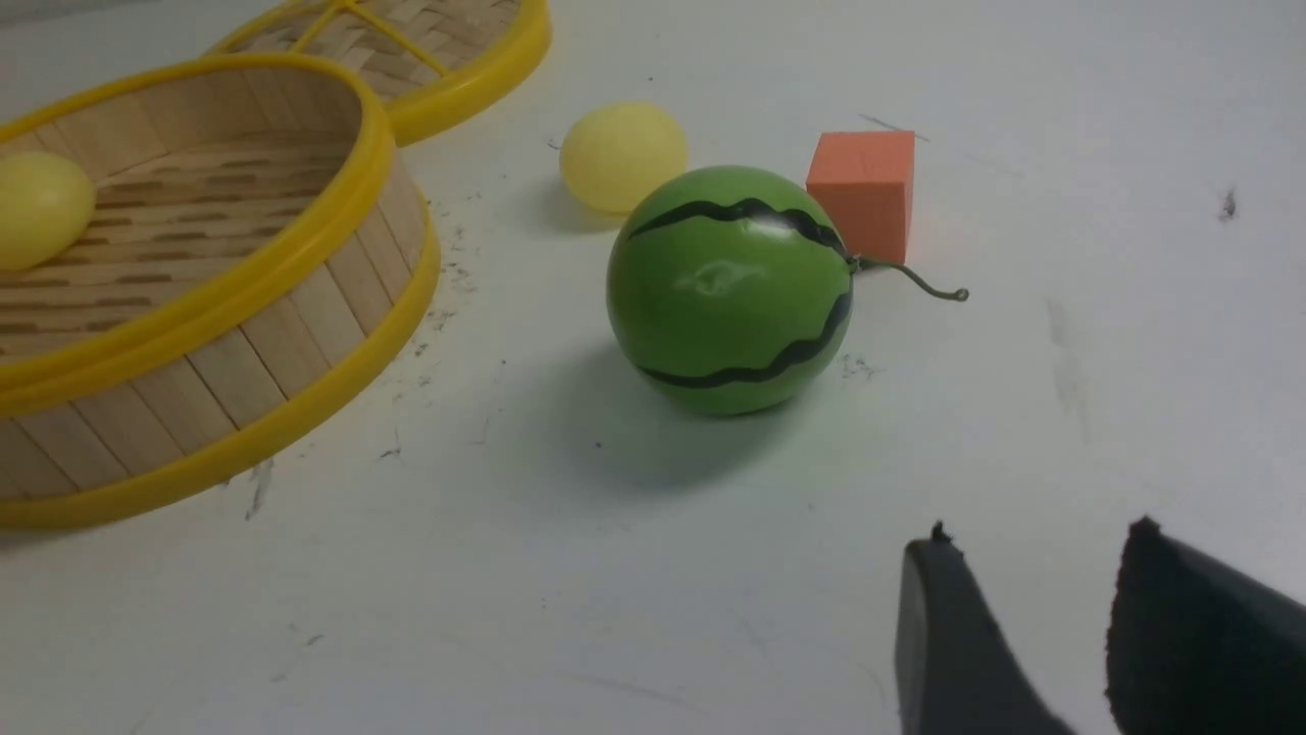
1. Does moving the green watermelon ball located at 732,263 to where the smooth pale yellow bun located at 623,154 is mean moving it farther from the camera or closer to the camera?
Farther
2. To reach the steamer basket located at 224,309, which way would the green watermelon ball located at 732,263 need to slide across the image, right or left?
Left
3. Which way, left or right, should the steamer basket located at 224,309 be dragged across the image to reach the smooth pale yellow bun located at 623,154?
Right
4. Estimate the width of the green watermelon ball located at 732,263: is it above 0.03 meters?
Yes
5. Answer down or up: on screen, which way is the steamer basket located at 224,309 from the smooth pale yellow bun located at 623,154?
Down
